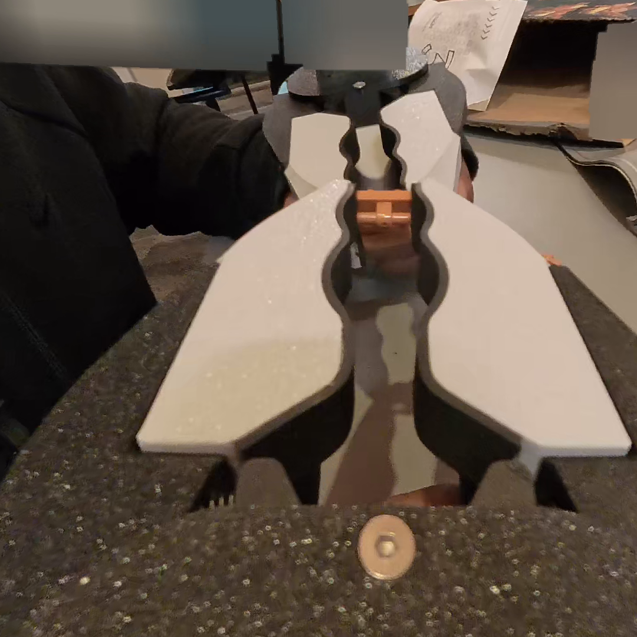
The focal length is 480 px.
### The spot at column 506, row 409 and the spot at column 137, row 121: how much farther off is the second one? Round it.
12in

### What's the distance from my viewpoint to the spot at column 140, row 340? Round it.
3in

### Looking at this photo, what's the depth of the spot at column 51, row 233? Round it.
10in

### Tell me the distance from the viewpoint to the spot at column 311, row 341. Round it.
3in

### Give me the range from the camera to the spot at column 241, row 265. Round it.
4in

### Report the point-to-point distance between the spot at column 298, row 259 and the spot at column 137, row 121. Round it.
13in

